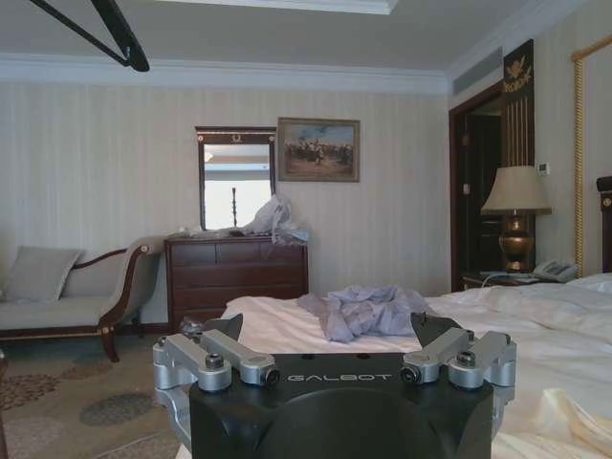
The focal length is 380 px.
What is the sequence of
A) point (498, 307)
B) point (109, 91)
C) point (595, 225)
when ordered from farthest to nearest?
point (109, 91) → point (595, 225) → point (498, 307)

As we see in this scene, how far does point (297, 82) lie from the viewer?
3656 millimetres

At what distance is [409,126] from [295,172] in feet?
4.193

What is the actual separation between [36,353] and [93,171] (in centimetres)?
157.7

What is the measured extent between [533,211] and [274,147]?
2.236m

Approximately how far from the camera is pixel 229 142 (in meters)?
3.510

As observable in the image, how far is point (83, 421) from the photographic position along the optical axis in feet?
6.228

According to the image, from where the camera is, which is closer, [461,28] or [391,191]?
[461,28]

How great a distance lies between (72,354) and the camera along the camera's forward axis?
2.896 m

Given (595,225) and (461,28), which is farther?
(461,28)

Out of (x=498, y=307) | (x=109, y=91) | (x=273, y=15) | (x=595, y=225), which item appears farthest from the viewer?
(x=109, y=91)

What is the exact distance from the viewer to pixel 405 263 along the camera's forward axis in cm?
385.0

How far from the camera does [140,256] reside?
278.0 cm

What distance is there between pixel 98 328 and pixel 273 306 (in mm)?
1817

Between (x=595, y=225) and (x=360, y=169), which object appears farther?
(x=360, y=169)

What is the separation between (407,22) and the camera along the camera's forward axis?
9.485ft

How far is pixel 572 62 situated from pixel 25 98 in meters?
4.266

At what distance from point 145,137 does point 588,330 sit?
137.84 inches

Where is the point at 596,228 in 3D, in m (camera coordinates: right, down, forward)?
(1.715, -0.038, 2.232)

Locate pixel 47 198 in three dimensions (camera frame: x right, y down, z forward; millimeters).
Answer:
(-2318, -321, 3328)

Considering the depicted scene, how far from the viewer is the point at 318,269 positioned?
3714mm

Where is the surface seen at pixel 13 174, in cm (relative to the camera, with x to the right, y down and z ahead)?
(-258.4, -52.7, 328.5)

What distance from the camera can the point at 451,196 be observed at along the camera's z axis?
12.675 ft
